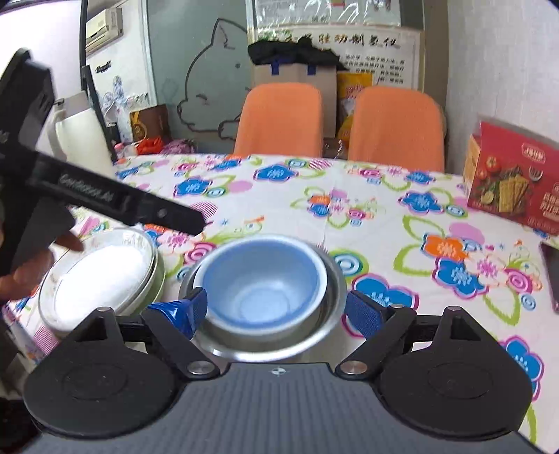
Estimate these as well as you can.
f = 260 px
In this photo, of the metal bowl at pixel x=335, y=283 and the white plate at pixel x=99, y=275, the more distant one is the white plate.
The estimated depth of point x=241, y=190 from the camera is 48 cm.
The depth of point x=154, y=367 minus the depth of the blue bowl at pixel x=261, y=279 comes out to -22 cm.
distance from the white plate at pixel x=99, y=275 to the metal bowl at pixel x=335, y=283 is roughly 31 cm
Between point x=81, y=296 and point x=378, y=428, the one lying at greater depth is point x=81, y=296.
